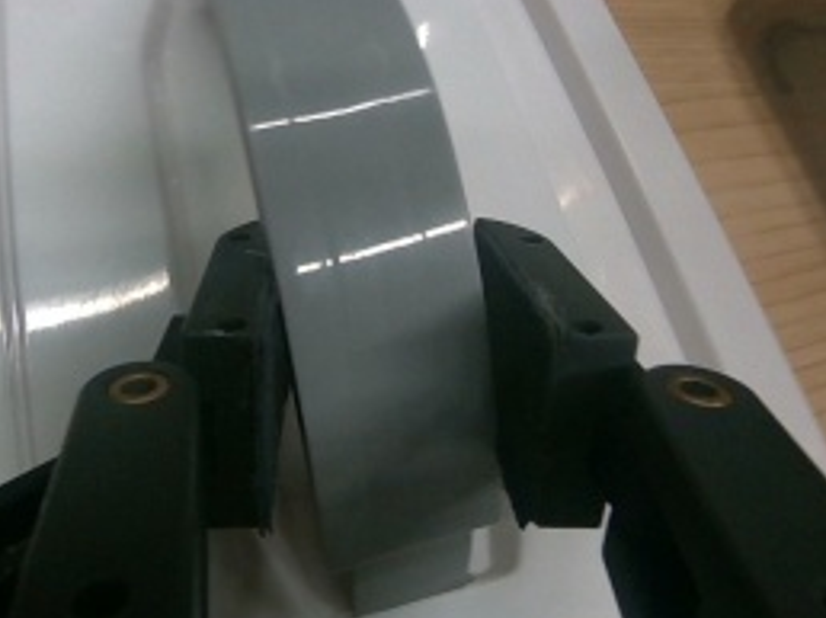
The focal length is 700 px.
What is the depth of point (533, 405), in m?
0.077
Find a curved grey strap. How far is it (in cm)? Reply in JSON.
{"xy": [344, 120], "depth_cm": 8.4}
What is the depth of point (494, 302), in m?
0.086
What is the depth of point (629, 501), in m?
0.068
